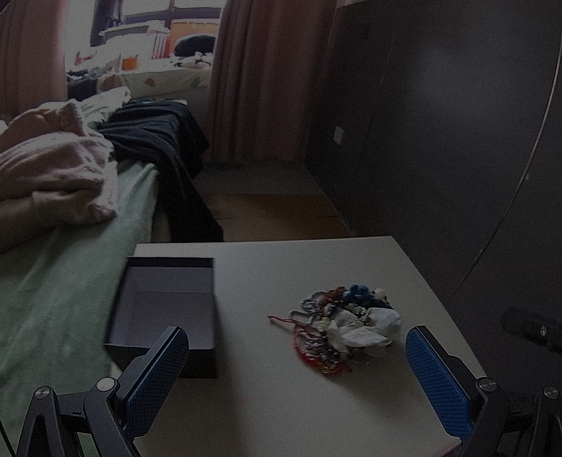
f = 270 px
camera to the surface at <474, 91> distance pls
537 millimetres
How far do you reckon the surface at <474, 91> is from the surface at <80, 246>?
994 millimetres
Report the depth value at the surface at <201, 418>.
186 millimetres
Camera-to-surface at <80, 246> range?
336 millimetres
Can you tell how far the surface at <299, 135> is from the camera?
1646 millimetres
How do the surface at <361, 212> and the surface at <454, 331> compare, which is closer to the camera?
the surface at <454, 331>
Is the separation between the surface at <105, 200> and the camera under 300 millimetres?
no
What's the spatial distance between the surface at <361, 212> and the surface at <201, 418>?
1103 millimetres
